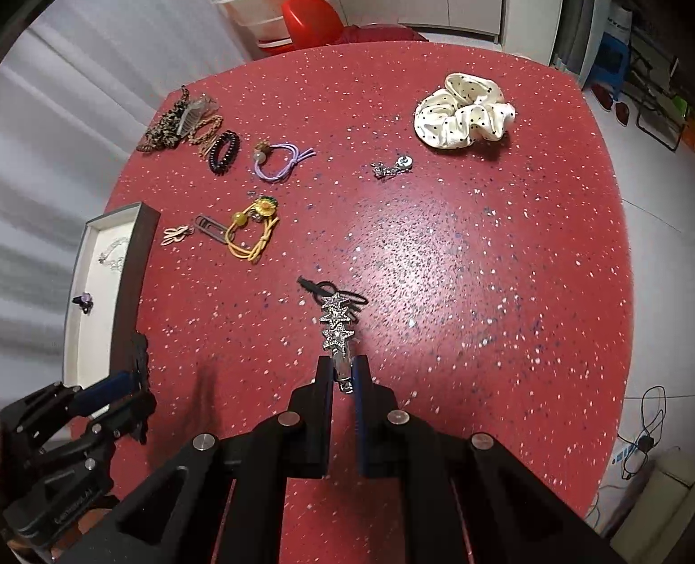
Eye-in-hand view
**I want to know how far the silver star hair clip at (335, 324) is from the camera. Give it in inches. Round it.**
6 inches.

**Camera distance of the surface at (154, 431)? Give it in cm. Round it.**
22 centimetres.

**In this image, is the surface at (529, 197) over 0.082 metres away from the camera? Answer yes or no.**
Yes.

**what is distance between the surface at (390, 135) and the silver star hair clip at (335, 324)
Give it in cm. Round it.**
19 centimetres.

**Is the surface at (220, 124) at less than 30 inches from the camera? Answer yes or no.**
Yes.

